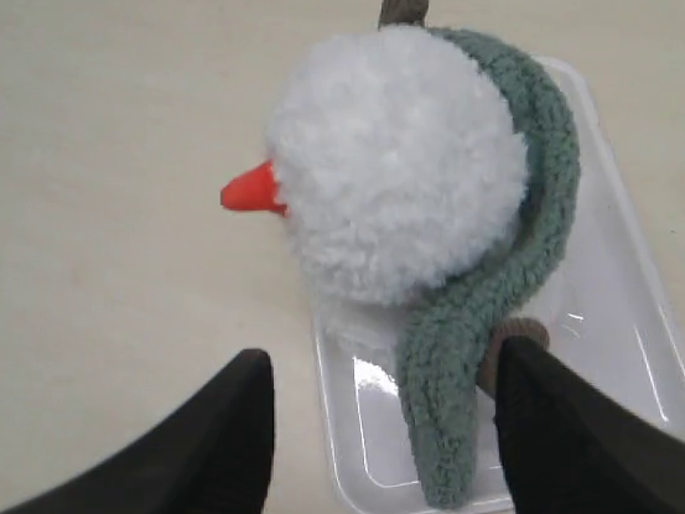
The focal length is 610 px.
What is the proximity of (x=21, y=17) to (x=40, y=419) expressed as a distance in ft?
1.193

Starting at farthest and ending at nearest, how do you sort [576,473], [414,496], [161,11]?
[161,11]
[414,496]
[576,473]

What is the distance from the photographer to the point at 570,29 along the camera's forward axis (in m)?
0.408

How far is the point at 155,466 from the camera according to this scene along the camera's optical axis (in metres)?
0.076

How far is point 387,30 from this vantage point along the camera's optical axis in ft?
0.740

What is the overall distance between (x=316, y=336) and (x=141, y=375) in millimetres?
119

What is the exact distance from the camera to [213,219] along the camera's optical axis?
1.411 feet

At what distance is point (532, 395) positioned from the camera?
96mm

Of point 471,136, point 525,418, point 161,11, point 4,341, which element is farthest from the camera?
point 161,11

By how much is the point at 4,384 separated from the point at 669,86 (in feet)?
1.562

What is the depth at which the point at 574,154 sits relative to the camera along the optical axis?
22.5cm

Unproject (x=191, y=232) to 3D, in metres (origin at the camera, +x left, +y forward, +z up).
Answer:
(0.106, 0.431, 0.017)

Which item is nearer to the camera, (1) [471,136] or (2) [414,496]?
(1) [471,136]

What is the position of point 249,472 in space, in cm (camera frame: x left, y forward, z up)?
(1.5, 10.2, -3.5)

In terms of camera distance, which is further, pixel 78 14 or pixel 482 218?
pixel 78 14

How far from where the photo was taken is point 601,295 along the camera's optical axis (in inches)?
13.53

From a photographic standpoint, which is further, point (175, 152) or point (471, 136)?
point (175, 152)

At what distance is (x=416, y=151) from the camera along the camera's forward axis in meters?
0.200

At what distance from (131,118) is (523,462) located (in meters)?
0.450

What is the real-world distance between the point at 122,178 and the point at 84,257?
64 mm

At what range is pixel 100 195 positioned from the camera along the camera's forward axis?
46.4cm

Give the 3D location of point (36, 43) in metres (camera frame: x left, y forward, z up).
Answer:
(0.265, 0.540, 0.185)

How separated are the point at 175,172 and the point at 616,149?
30.2 cm
